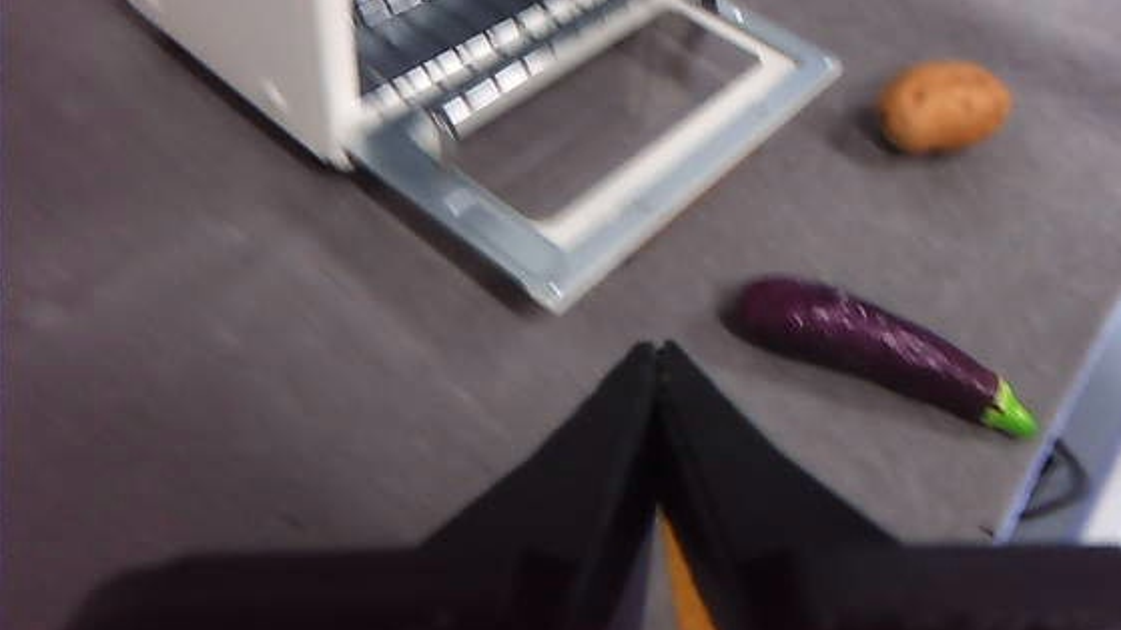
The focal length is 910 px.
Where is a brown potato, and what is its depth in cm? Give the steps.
Pixel: (947, 105)
Opposite edges: (875, 108), (1011, 108)
Apparent size = 1011 - 875 = 136 px
Real size ≈ 9.1 cm
Distance from the camera = focal length · real size / apparent size = 910 · 9.1 / 136 = 60.9 cm
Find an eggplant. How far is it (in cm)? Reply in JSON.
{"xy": [881, 344], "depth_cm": 48.4}
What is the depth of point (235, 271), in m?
0.488
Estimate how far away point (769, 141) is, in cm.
62.6
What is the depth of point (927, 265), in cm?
57.1
